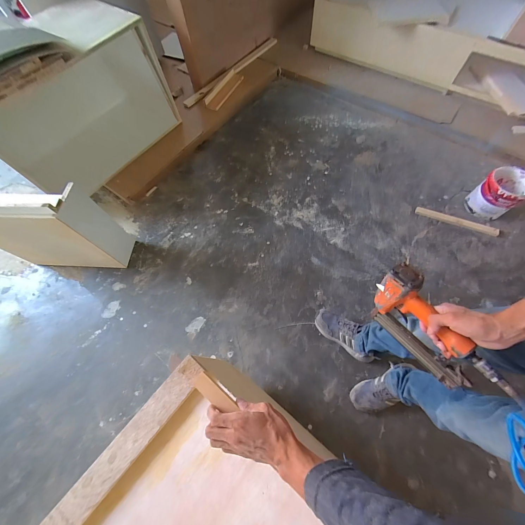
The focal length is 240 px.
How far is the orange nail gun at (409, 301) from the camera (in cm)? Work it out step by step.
Edge pixels: (376, 291), (470, 385)
True span ≈ 28.1 cm
Span in pixels = √((470 - 376)² + (385 - 291)²) = 133 px
Depth = focal length · true span / span in pixels = 240 · 28.1 / 133 = 50.7 cm
